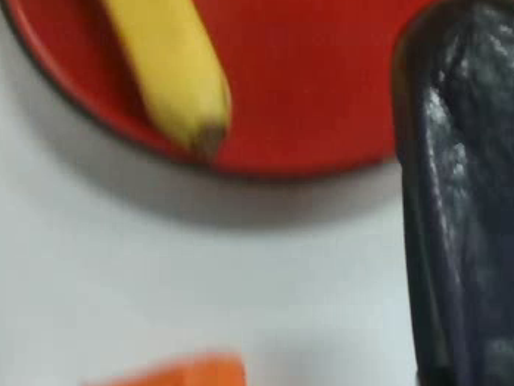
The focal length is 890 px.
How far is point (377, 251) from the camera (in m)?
0.369
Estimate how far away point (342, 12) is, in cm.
38.8
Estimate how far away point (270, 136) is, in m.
0.365
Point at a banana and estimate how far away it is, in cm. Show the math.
Pixel: (171, 55)
Edge pixels: (117, 39), (193, 6)
Size in pixels = √((193 - 117)² + (39 - 6)²) = 83 px
Physical size ≈ 3.1 cm
Depth = focal length × physical size / size in pixels = 890 × 3.1 / 83 = 33.2 cm
